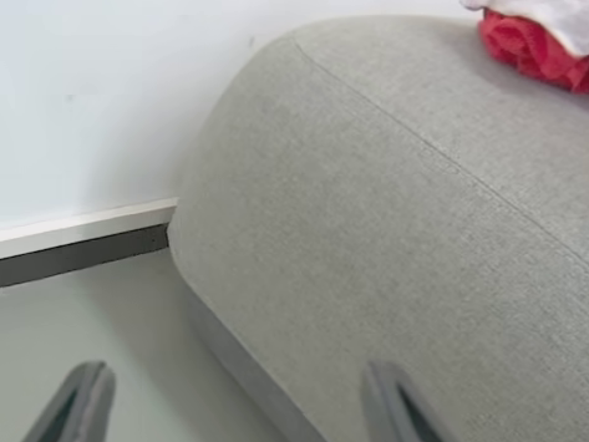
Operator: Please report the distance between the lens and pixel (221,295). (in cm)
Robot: 51.5 centimeters
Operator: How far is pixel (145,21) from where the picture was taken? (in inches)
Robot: 21.7 inches
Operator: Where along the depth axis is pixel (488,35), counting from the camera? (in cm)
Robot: 48.2 centimeters
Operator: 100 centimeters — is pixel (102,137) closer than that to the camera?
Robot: yep
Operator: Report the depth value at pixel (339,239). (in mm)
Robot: 424 millimeters
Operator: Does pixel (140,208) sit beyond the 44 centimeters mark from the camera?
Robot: yep
